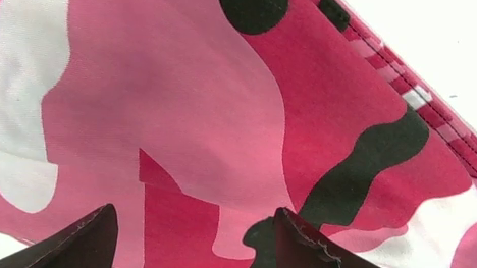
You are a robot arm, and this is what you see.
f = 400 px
The gripper tips — how far from the leg fabric at <192, 95>? About 5.2 centimeters
